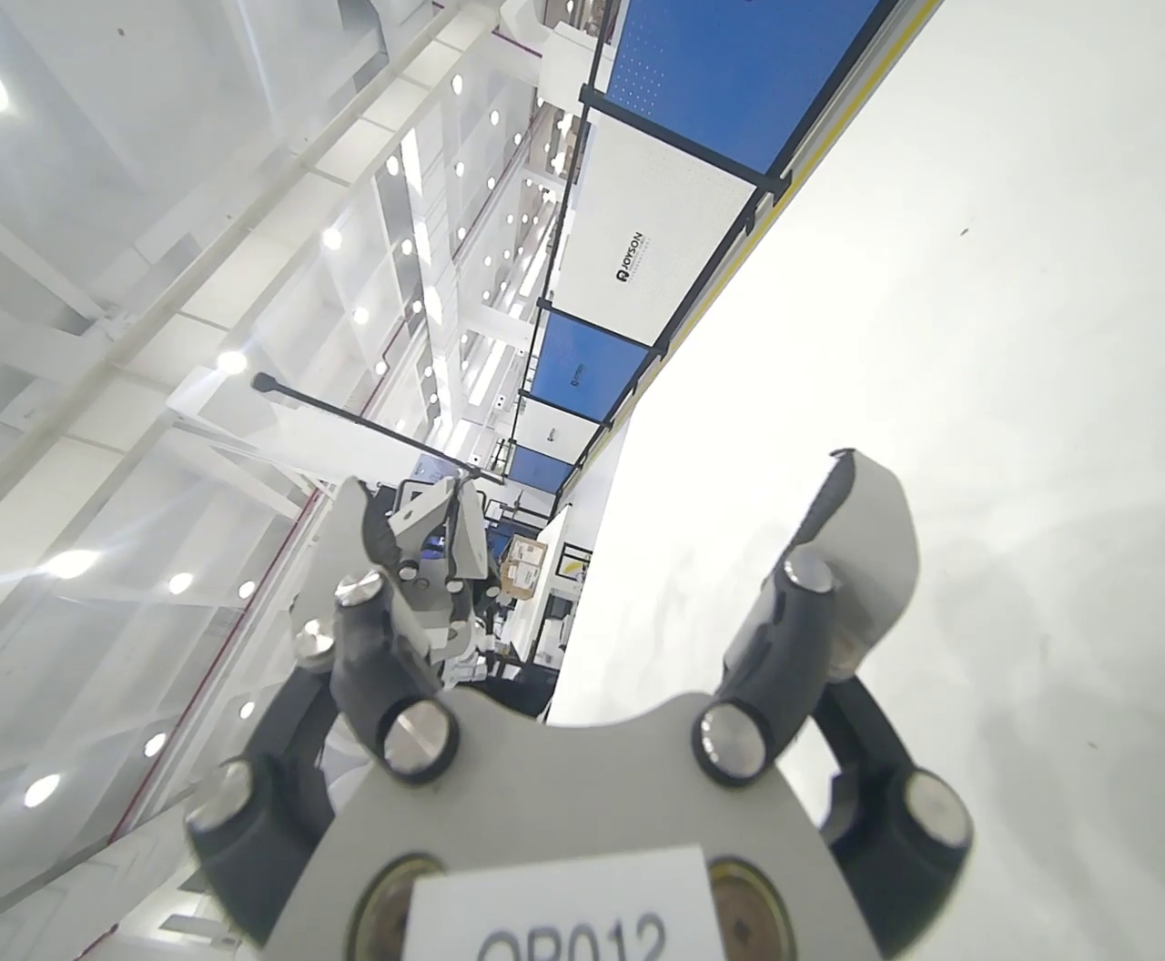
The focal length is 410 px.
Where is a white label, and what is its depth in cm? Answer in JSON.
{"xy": [644, 905], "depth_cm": 4.4}
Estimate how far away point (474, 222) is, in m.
5.760
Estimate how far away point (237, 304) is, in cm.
345.4
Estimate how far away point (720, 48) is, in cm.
171.6
